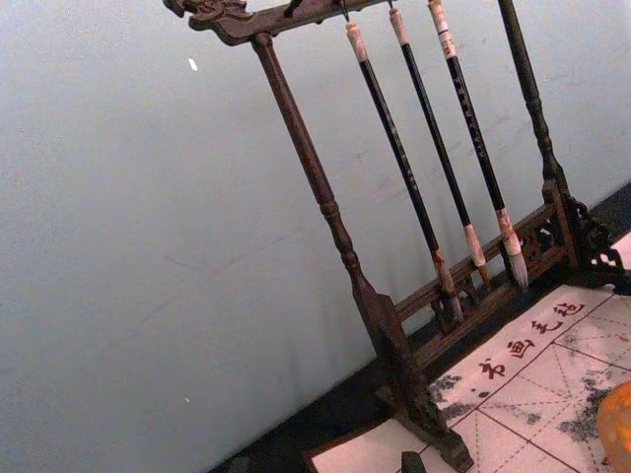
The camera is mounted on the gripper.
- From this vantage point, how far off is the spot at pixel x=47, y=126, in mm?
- Its depth is about 297mm.
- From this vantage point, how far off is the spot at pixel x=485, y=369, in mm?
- Its depth is about 290mm.
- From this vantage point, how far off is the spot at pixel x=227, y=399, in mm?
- Its depth is about 373mm.
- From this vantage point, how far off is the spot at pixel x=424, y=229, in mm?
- Its depth is about 277mm.
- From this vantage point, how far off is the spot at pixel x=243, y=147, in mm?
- Its depth is about 350mm.
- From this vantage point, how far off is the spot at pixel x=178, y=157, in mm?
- Its depth is about 332mm.
